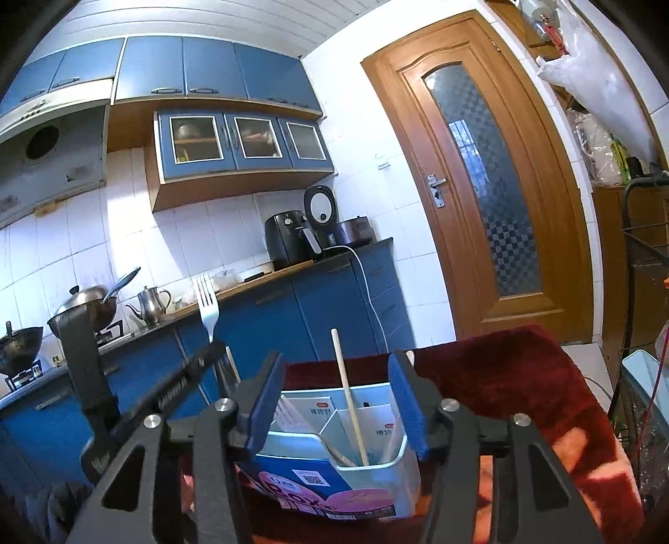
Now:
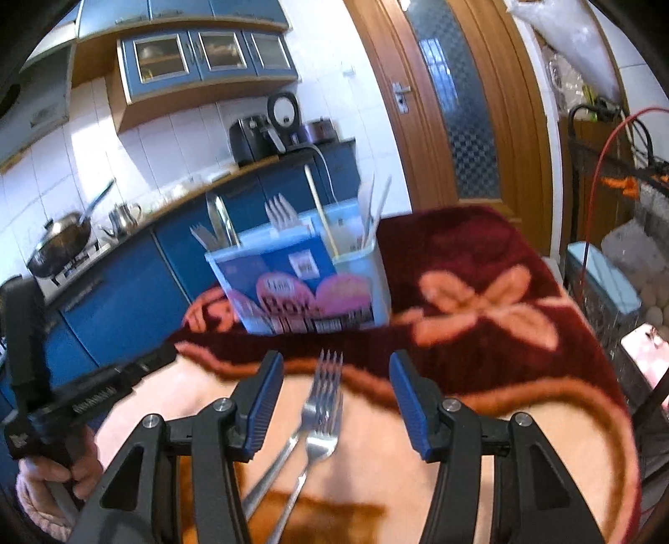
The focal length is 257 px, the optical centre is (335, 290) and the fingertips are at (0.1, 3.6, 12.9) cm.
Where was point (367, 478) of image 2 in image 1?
out of view
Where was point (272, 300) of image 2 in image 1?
[277, 488]
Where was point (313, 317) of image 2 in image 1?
[323, 509]
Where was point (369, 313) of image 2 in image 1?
[391, 510]
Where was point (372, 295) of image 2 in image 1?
[396, 497]
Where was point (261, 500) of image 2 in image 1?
out of view
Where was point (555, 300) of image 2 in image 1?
[609, 468]
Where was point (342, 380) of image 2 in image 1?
out of view
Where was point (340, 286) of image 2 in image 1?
[355, 497]
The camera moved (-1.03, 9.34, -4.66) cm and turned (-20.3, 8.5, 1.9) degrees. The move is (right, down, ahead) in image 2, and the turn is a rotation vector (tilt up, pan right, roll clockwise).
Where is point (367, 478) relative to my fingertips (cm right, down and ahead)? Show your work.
Same point in image 1: out of view, so can't triangulate
Estimated depth ≈ 13.2 cm
Right of the camera ≈ 2.1 cm
Down from the camera ≈ 12.1 cm
Offset = (right, down, depth) − fingertips = (2.1, 12.1, 13.2) − (0.1, 3.6, 12.9) = (2.0, 8.5, 0.3) cm
Between the fingers? no
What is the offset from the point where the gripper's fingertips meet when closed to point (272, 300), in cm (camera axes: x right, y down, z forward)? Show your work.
Same point in image 1: (277, 488)
Lens distortion: too large to triangulate
Estimated depth ≈ 25.4 cm
Right of the camera = (x − centre x) × depth ÷ focal length = (272 − 335) × 25.4 ÷ 257 = -6.2 cm
Down from the camera = (y − centre y) × depth ÷ focal length = (300 − 290) × 25.4 ÷ 257 = 1.0 cm
Offset = (right, down, depth) − fingertips = (-6.2, 1.0, 25.4) − (0.1, 3.6, 12.9) = (-6.3, -2.6, 12.5) cm
Between the fingers? no
